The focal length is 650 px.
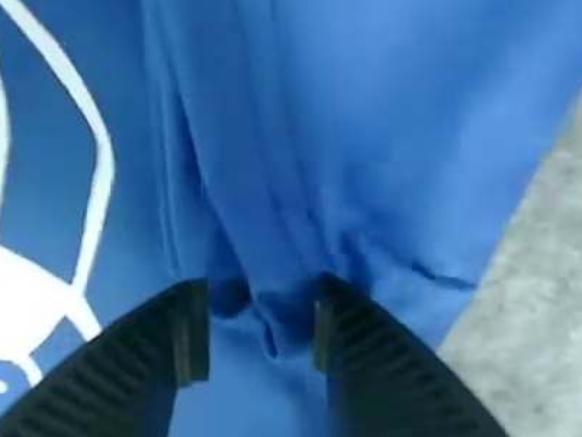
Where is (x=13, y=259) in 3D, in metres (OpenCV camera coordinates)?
(-0.057, 0.008, 0.132)

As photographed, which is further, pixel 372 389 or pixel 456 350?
pixel 456 350

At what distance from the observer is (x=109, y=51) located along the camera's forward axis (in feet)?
0.378

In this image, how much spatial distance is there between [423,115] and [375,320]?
0.123ft

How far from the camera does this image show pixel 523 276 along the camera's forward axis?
0.487 ft

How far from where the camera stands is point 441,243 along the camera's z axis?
12.8 cm

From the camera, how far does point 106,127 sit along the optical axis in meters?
0.120

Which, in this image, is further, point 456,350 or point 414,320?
point 456,350

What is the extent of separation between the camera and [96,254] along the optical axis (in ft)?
0.438

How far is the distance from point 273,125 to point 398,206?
29 mm

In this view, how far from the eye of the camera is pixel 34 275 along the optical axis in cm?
13.5

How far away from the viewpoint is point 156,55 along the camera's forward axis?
111 mm

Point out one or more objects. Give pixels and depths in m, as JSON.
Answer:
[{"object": "blue shirt", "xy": [410, 52], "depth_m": 0.115}]

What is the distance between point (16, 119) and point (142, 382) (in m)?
0.056

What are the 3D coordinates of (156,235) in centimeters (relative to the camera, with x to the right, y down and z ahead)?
(-2.7, 0.3, 12.9)

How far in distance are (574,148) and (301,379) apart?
0.239 feet

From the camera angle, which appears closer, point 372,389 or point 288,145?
point 372,389

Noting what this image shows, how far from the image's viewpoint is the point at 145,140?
12.0cm
